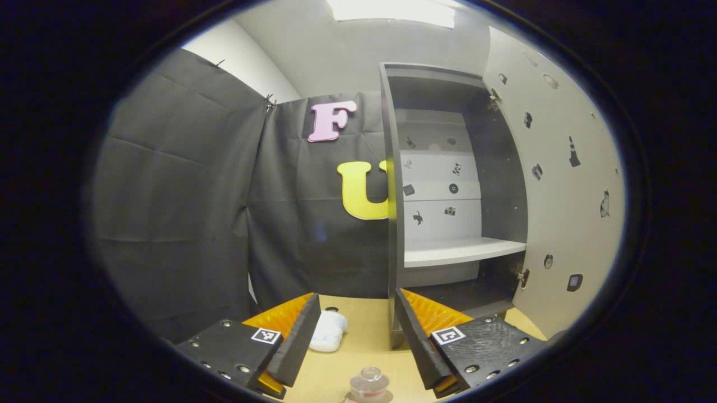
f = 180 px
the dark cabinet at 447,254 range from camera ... 38.2 centimetres.
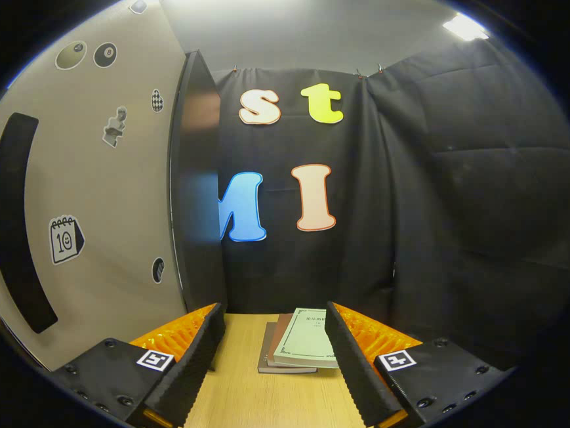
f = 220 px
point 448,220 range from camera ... 52.9 centimetres.
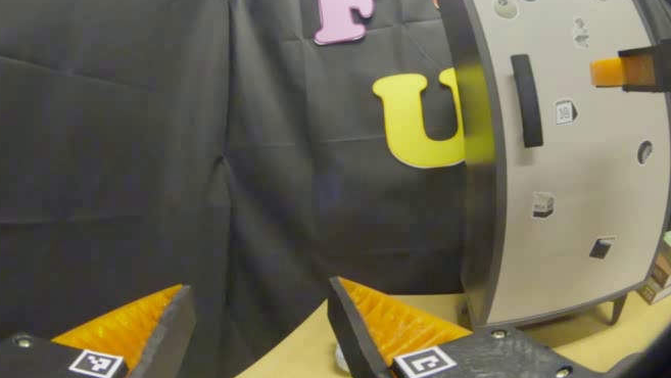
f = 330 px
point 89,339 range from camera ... 8.2 centimetres.
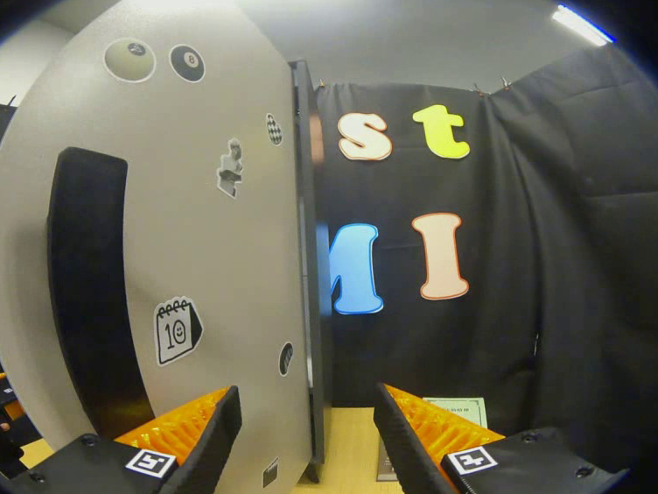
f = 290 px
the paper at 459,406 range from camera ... 49.9 centimetres.
